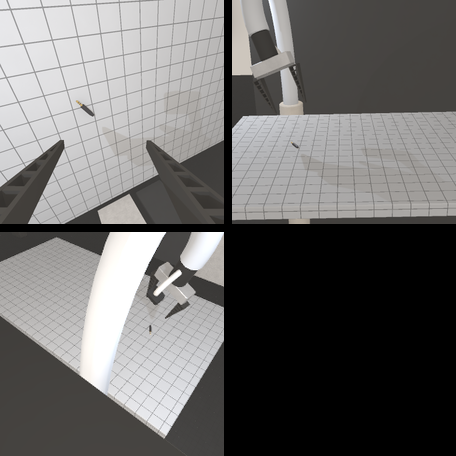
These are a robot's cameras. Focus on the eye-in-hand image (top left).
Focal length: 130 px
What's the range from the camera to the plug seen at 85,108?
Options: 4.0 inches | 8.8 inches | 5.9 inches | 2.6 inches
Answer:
8.8 inches
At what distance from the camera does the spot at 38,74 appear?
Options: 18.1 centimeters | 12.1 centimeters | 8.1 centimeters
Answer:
18.1 centimeters
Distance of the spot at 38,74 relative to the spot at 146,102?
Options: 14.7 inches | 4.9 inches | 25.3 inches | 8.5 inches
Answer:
8.5 inches
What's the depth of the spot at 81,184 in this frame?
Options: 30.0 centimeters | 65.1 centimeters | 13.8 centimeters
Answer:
30.0 centimeters
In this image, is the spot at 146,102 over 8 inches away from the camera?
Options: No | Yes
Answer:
Yes
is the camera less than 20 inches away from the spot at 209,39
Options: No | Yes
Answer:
Yes
